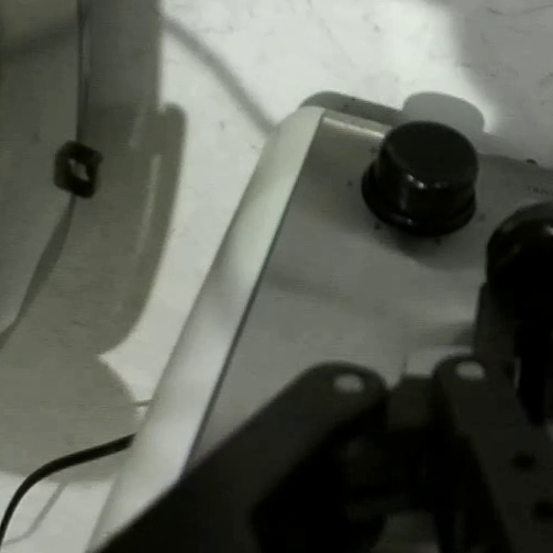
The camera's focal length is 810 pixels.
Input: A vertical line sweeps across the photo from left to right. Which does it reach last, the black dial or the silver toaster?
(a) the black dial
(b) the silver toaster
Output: a
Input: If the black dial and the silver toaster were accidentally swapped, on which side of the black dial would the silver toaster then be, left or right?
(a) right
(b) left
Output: a
